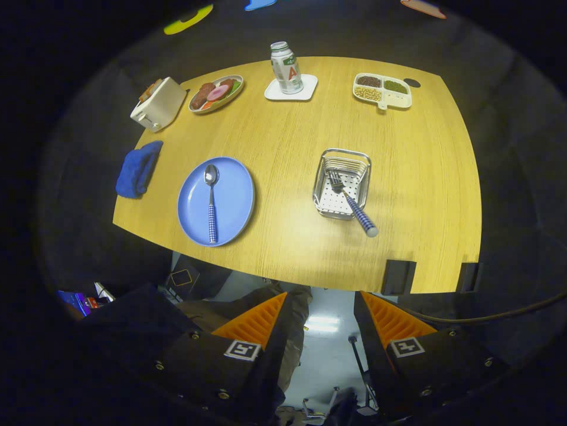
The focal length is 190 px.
(1) Depth to the surface at (187, 244), please. Tell me briefly.
Solution: Around 42.5 cm.
(2) Is the surface at (218, 230) less than 30 cm away from where the picture was taken?
Solution: No
(3) Please report the distance between the lens and the surface at (378, 255). Tell me briefly.
Solution: Approximately 30.4 cm.
